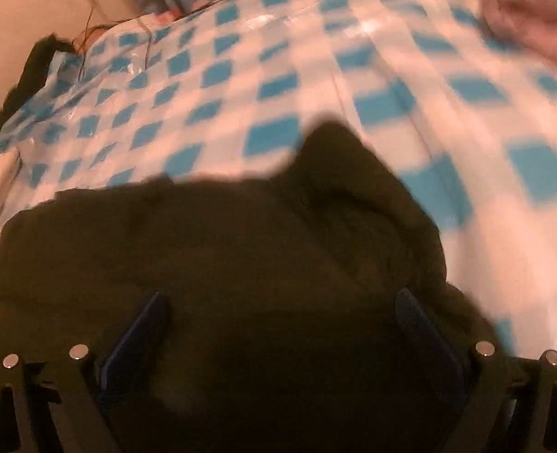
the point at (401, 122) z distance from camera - 181 millimetres
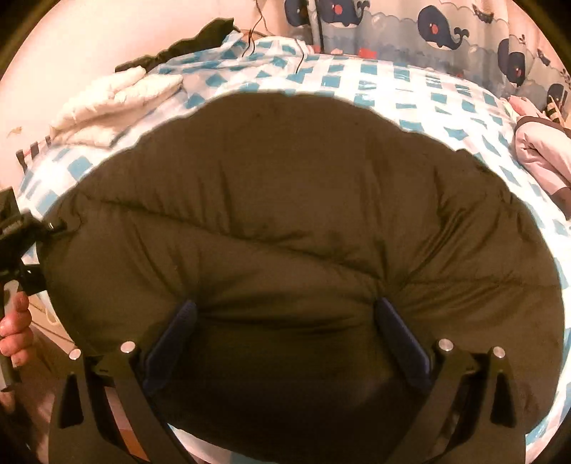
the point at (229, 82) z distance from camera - 501 millimetres
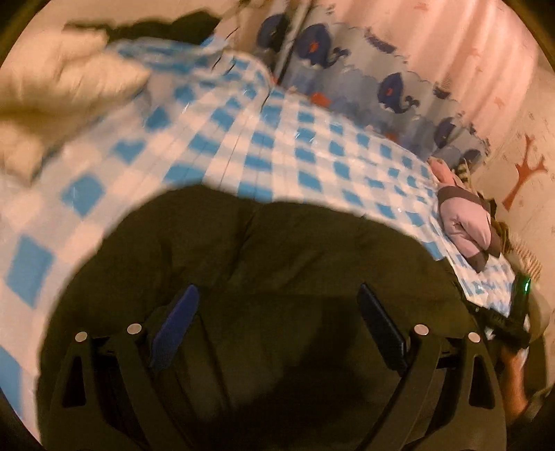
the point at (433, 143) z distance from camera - 861 millimetres
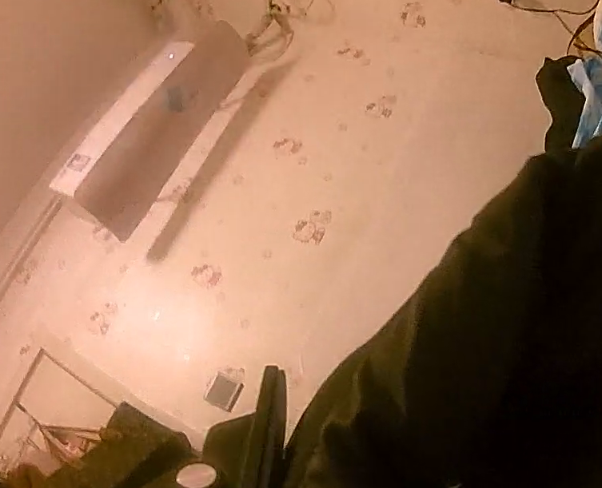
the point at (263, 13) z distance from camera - 1982 millimetres
